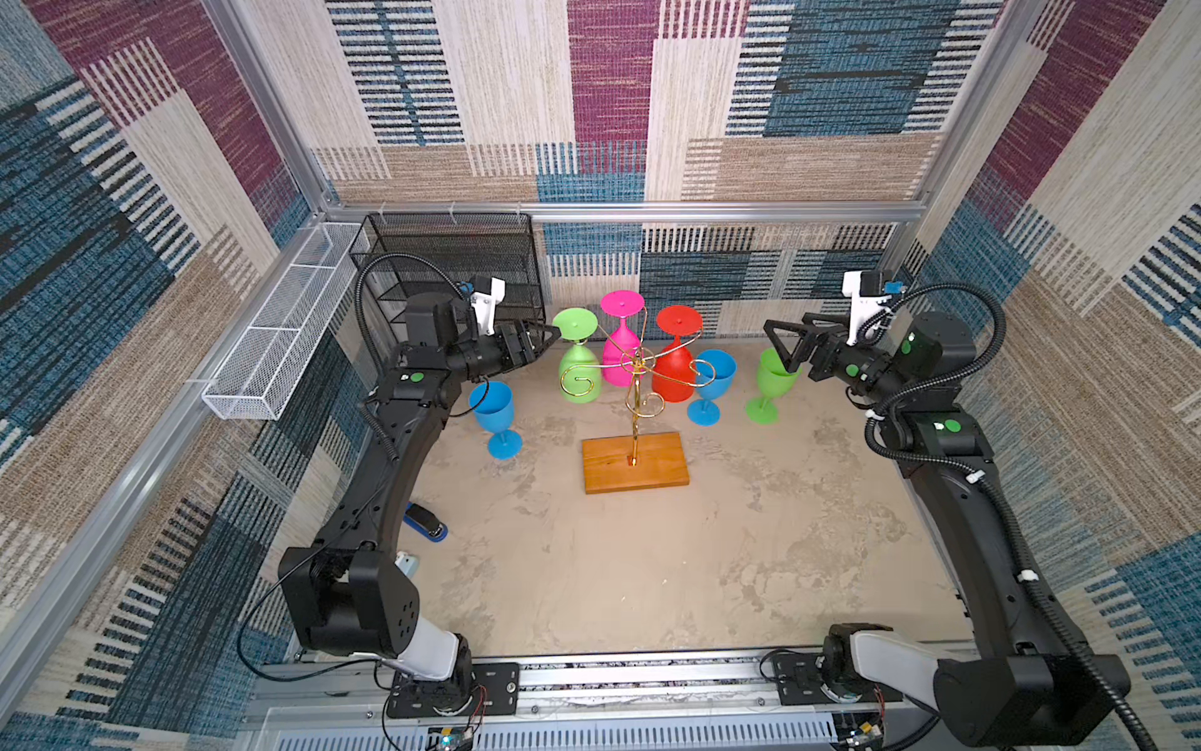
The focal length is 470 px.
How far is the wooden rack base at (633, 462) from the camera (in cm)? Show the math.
Real span ≈ 22.0 cm
Opposite edges: (581, 467), (685, 457)
Span in pixels = √((685 − 581)² + (467 − 457)²) = 104 px
Distance = focal length × real span ÷ span in pixels = 470 × 22.0 ÷ 104 = 99.4 cm
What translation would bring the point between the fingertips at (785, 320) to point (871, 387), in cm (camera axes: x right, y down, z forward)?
7.3, 9.8, -9.1
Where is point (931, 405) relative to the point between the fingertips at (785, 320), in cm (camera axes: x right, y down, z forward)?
10.6, 11.8, -15.1
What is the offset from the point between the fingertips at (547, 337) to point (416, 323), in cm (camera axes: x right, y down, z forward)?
-14.0, 0.4, -17.7
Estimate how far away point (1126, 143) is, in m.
0.593
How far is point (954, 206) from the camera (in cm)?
89.4
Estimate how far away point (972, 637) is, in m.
0.807
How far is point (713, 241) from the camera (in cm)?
104.9
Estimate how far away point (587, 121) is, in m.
0.839
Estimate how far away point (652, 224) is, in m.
1.011
